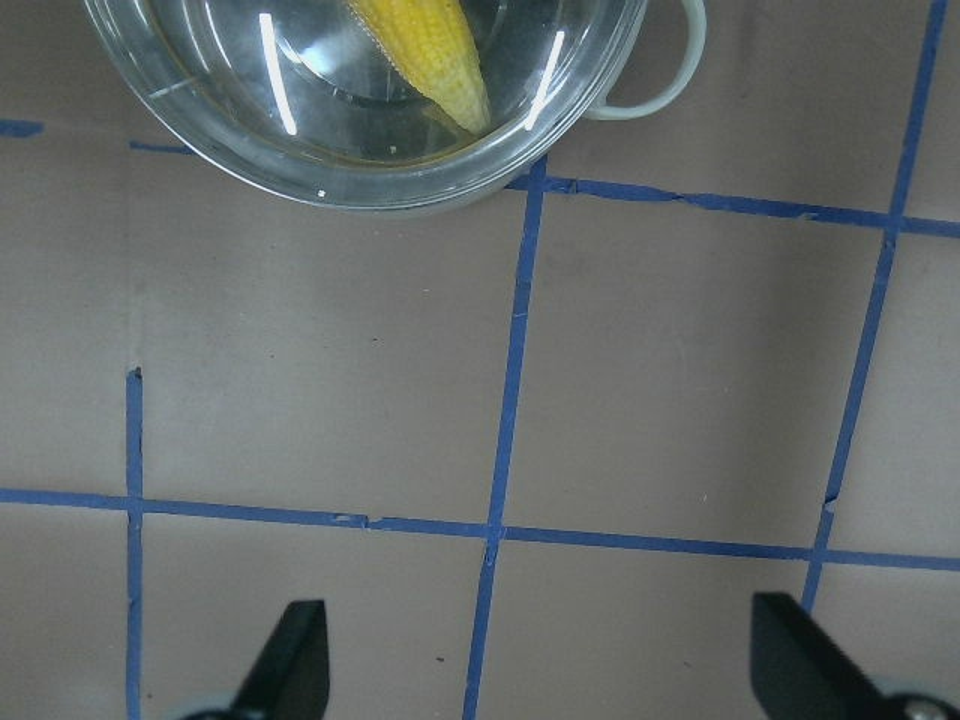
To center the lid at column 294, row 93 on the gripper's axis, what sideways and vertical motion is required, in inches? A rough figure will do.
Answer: left: 5 inches; up: 7 inches
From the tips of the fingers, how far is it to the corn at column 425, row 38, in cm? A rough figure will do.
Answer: 27 centimeters
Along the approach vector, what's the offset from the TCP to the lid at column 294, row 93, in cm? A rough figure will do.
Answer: 25 centimeters
